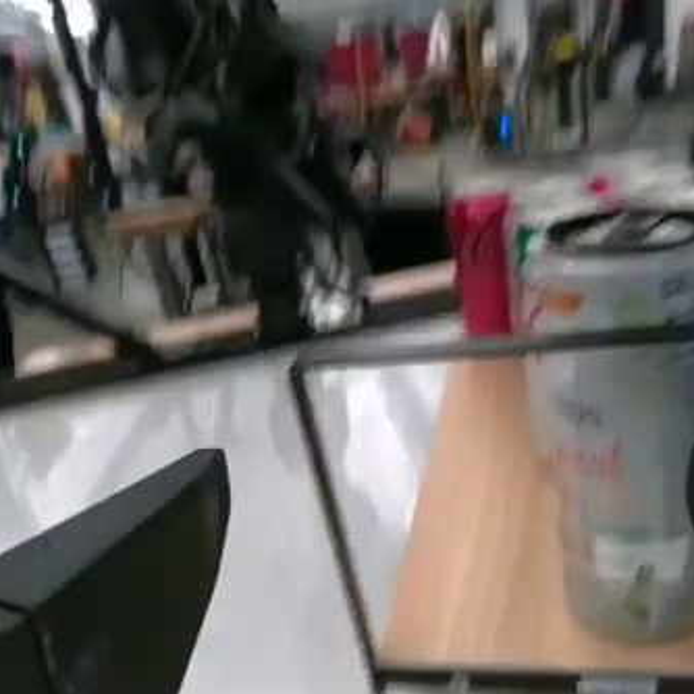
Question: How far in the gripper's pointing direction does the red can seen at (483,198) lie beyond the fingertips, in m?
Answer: 0.416 m.

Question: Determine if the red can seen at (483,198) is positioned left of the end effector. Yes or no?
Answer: No.

